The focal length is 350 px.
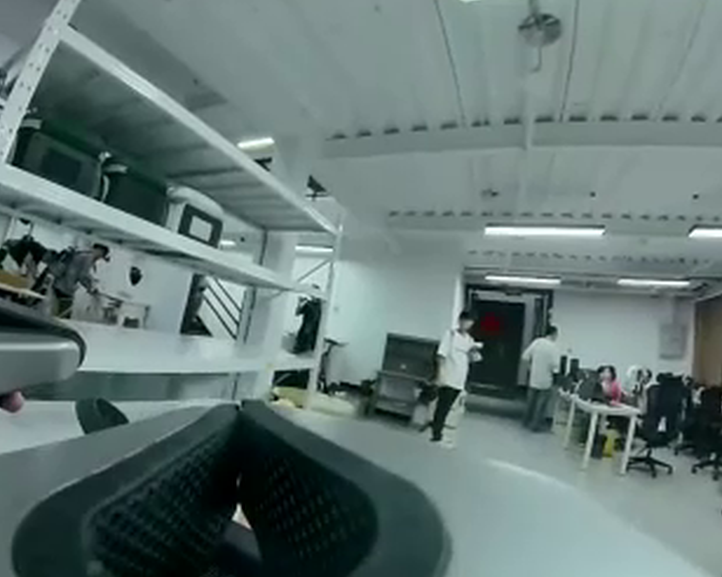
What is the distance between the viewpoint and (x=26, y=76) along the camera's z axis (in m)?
0.478

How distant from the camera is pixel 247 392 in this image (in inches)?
92.23

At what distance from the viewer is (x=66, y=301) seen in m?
2.858

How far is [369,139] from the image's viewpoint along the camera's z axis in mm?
2949
